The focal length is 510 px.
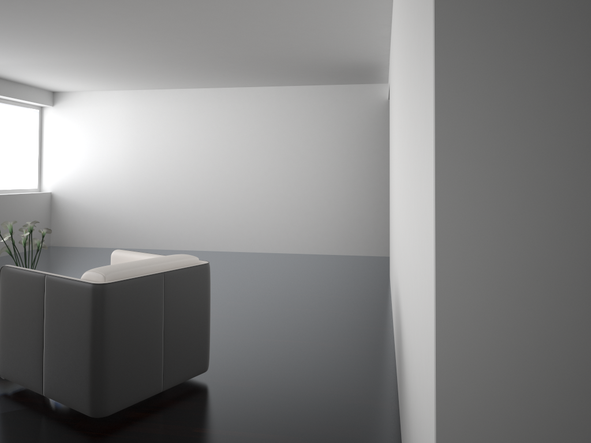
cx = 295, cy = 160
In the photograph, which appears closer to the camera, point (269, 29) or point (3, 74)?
point (269, 29)

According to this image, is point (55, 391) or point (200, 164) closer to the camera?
point (55, 391)

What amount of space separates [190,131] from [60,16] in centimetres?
365

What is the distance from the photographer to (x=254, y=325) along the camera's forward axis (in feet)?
12.9

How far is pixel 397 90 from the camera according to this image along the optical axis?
112 inches

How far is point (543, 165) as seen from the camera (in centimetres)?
79

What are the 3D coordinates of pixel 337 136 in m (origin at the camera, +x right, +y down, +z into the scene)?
(0.62, -0.35, 7.47)

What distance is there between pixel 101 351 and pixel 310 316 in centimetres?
216

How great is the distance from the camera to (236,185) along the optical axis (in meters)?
7.71

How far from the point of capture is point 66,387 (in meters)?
2.42

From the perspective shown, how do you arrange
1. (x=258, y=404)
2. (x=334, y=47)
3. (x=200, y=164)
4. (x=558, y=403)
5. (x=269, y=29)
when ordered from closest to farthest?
(x=558, y=403), (x=258, y=404), (x=269, y=29), (x=334, y=47), (x=200, y=164)

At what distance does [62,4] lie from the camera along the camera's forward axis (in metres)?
4.00

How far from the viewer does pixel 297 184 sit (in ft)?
24.8

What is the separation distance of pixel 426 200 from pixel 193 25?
4.00 metres

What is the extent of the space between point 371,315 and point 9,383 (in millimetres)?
2629

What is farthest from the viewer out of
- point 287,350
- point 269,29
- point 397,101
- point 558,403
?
point 269,29

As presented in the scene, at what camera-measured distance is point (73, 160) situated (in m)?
8.18

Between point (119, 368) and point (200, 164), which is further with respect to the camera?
point (200, 164)

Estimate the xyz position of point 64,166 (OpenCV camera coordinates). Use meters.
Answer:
(-3.72, 0.10, 8.20)

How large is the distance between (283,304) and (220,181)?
3483 mm

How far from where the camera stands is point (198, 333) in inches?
111

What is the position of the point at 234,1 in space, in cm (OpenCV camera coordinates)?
(-47, -123, 392)

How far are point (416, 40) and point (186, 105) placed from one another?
696cm
